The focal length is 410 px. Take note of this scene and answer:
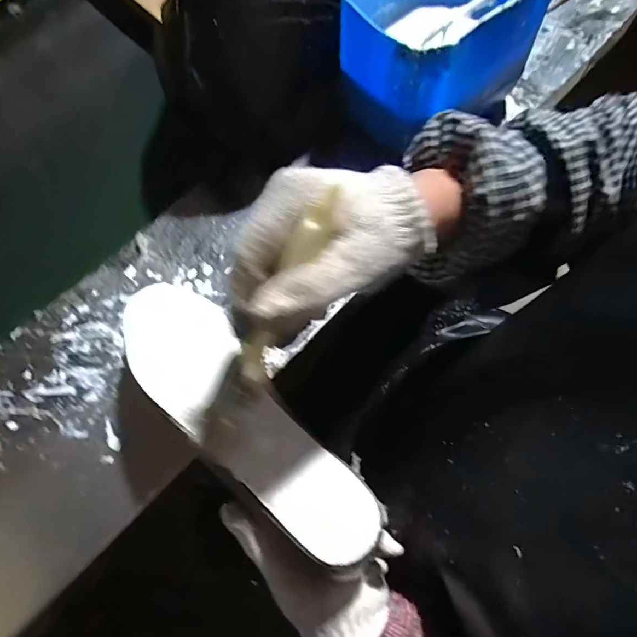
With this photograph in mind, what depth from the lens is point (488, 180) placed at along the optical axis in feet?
0.748

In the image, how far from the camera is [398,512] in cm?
35.1

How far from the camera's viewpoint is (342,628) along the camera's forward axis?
0.856 ft

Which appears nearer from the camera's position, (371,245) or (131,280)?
(371,245)

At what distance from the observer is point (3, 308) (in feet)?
2.201

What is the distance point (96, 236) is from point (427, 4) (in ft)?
1.870

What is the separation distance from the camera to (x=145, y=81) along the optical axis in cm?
55.7

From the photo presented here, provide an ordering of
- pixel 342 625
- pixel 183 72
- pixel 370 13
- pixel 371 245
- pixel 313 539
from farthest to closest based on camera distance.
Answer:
pixel 370 13
pixel 183 72
pixel 342 625
pixel 313 539
pixel 371 245

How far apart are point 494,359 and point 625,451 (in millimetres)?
102

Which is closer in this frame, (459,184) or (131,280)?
(459,184)

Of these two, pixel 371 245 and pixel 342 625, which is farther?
pixel 342 625

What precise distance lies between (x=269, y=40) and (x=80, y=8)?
15.72 inches

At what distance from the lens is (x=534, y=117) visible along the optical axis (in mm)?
291

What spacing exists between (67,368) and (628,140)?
47.8 cm

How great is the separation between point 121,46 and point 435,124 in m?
0.521

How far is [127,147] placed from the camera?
0.602m

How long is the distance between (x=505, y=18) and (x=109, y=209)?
0.579 m

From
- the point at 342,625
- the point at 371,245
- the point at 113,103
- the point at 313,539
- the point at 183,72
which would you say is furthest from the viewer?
the point at 113,103

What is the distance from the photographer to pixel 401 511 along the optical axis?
13.70 inches

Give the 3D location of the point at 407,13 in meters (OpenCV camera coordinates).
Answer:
(0.096, -0.330, 0.468)

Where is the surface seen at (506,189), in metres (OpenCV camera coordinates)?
(0.103, -0.070, 0.233)

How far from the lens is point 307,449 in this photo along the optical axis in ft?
0.880

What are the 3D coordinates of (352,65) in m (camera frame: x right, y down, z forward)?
(0.031, -0.241, 0.409)
